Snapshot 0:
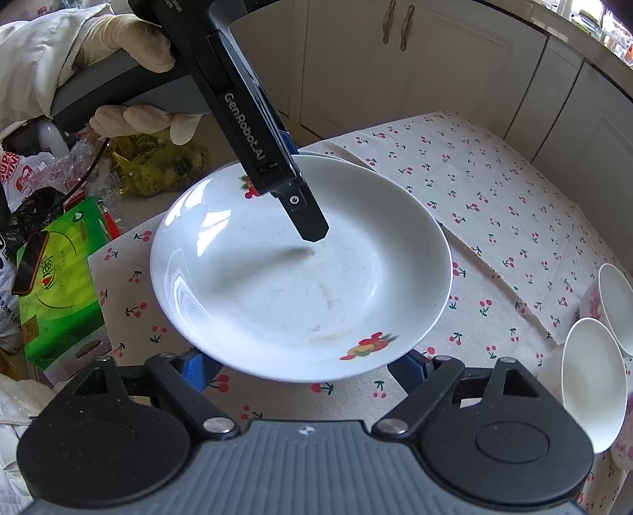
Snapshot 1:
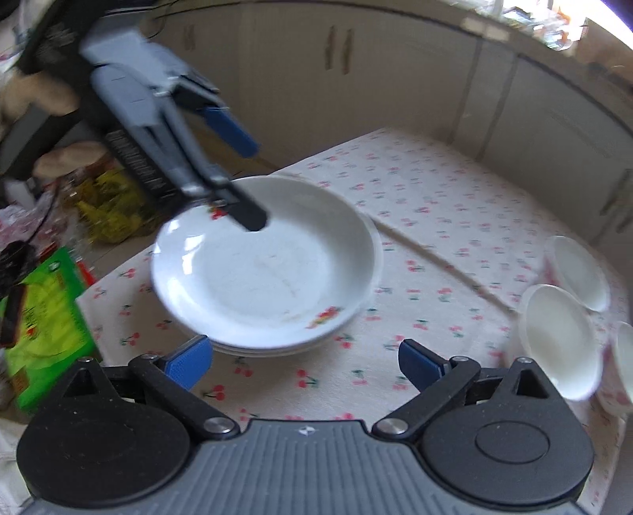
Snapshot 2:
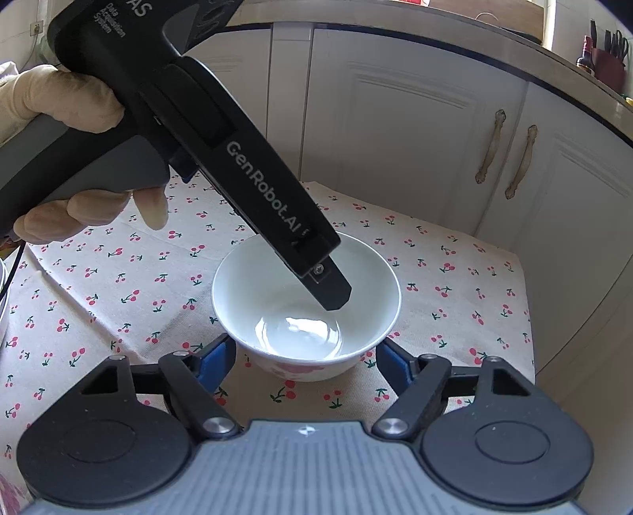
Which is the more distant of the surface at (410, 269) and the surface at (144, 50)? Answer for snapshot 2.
The surface at (410, 269).
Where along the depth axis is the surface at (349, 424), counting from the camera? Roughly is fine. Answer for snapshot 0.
58 millimeters.
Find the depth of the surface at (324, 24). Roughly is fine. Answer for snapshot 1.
619 millimeters.
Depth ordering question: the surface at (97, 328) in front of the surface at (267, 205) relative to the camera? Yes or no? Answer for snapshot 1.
Yes.
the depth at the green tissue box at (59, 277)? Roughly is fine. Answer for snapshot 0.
440 millimeters.
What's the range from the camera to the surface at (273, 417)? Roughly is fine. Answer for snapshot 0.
169 millimeters.
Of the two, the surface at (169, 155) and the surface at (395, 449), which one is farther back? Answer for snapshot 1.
The surface at (169, 155).
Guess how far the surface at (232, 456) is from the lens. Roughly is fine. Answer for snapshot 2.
46 millimeters.
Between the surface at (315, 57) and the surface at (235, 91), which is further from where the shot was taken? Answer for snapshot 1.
The surface at (235, 91).
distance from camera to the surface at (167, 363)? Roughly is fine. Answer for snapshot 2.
84 millimeters.
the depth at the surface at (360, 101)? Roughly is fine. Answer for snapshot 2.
458 millimeters.
